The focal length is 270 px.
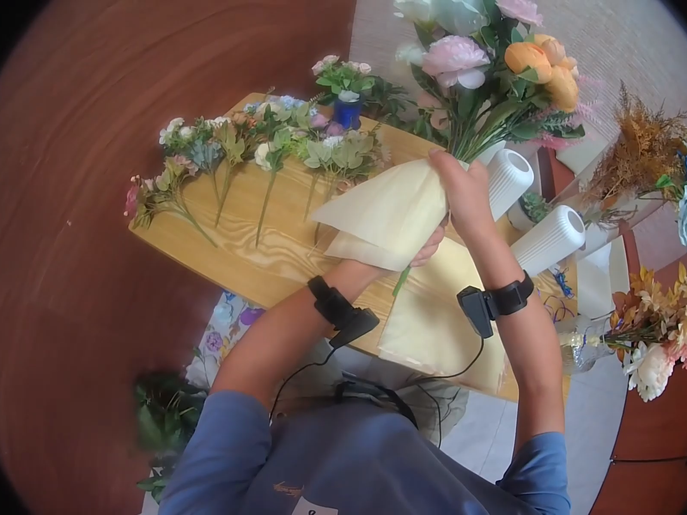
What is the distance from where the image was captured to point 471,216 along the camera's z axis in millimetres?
272

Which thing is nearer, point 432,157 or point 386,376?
point 432,157

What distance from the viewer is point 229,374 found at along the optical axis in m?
0.279

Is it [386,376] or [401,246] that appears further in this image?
[386,376]

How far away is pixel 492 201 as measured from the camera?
45.8 cm

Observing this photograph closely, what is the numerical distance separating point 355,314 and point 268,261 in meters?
0.237

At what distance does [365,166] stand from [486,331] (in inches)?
17.29

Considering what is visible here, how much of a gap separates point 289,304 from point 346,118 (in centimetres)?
55.2

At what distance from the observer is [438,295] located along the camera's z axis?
0.476 metres

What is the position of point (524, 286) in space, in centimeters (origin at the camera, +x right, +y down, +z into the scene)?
(22.0, 3.4, 26.5)

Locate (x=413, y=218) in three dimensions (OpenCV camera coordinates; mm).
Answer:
(80, -46, 296)

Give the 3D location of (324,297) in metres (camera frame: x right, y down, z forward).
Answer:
(-0.024, 0.049, 0.324)

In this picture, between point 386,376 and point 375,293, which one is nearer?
point 375,293

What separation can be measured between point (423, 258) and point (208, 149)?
0.583 metres

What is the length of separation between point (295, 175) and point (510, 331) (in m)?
0.536

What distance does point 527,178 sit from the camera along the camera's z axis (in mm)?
409

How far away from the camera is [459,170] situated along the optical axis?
273 millimetres

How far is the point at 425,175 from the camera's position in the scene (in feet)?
0.994

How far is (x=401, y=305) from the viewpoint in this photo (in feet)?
1.564

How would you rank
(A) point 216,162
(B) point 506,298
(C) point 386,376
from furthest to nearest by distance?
(C) point 386,376 > (A) point 216,162 > (B) point 506,298

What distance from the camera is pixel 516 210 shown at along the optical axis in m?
0.590

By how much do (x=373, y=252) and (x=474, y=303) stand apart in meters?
0.142

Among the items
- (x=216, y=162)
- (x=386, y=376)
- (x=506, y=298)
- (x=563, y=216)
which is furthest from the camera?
(x=386, y=376)
